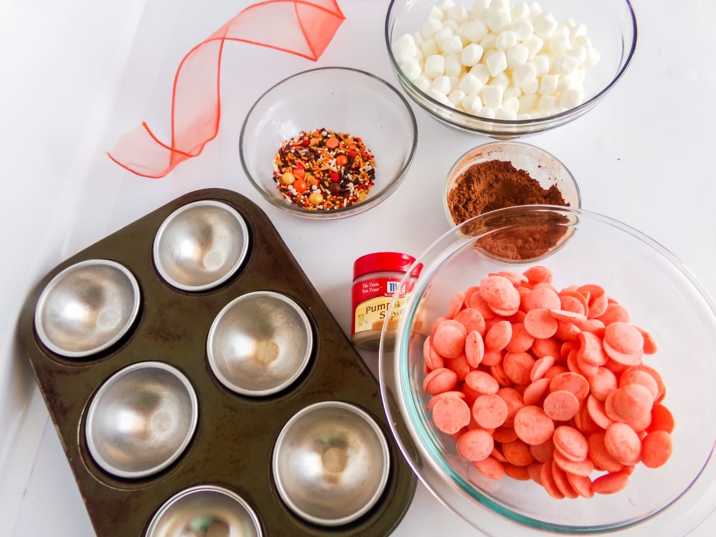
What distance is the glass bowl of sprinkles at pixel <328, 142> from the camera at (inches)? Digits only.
19.3

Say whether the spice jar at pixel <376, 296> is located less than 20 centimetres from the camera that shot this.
Nope.

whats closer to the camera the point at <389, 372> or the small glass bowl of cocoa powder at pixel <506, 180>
point at <389, 372>

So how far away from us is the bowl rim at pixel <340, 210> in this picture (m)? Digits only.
0.450

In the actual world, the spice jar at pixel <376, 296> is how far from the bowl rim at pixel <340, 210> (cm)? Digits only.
7.3

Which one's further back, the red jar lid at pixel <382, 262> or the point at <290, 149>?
point at <290, 149>

